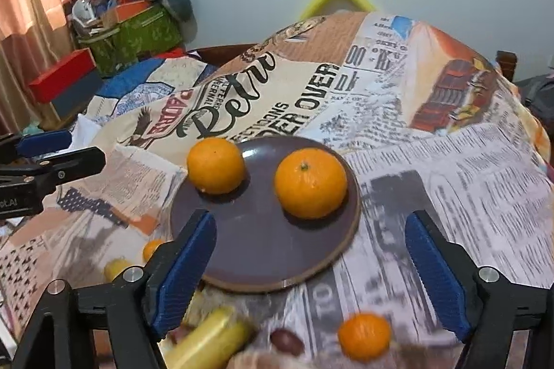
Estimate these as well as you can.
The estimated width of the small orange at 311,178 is 7 centimeters.
